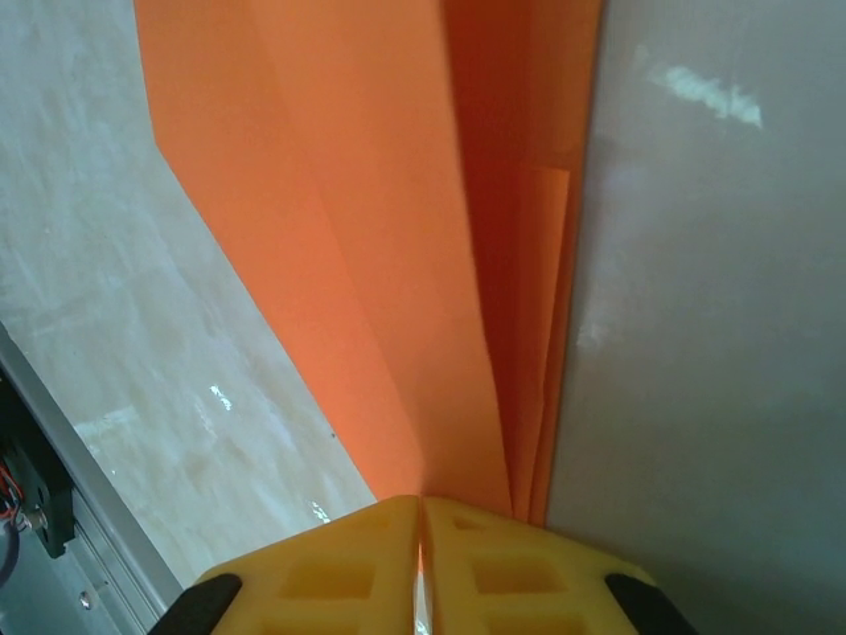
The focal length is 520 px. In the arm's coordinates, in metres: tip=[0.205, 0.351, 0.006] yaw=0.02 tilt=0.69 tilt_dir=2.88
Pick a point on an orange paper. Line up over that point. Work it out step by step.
Orange paper: pixel (374, 152)
Spot straight below the gripper: (427, 519)
Error right in the image ≈ -0.006 m
Error up in the image ≈ 0.062 m
Image right, in the arm's axes = (cos(yaw), sin(yaw)) = (cos(0.02), sin(0.02)) = (1.000, 0.020)
Image up, in the arm's axes = (-sin(yaw), cos(yaw)) = (-0.020, 1.000)
Move = error right × image right + error up × image up = -0.006 × (1.000, 0.020) + 0.062 × (-0.020, 1.000) = (-0.007, 0.062) m
Goal = tip + move = (0.205, 0.351) + (-0.007, 0.062) = (0.198, 0.413) m
Length of the move = √((-0.007)² + 0.062²) = 0.062 m
Lined up already (within 0.02 m)? 0.062 ≥ 0.02, so no
